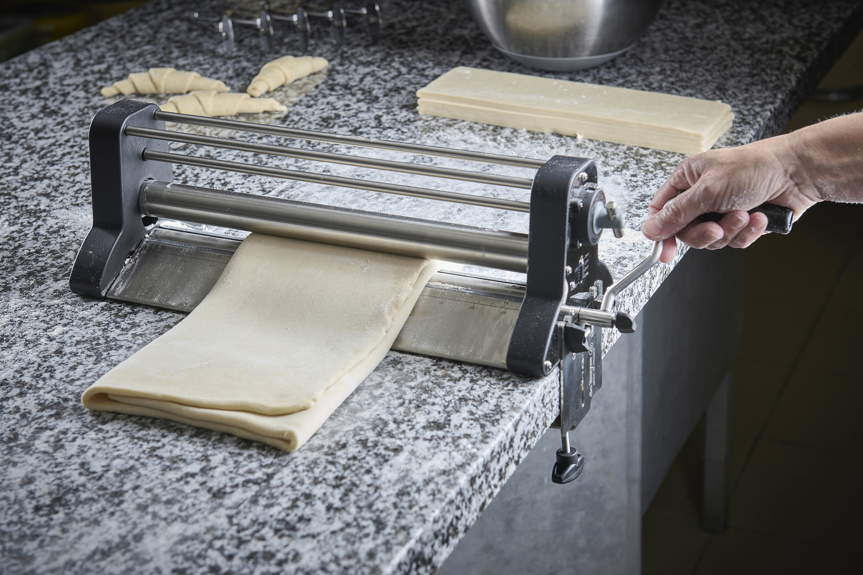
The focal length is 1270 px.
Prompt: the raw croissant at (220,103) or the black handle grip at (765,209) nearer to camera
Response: the black handle grip

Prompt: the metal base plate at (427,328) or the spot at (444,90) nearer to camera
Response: the metal base plate at (427,328)

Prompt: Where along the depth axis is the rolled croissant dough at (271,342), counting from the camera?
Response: about 100.2 centimetres

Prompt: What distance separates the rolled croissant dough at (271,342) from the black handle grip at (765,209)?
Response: about 46.4 centimetres

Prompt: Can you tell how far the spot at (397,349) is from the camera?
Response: about 102.0 centimetres

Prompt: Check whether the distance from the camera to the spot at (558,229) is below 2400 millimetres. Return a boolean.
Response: true

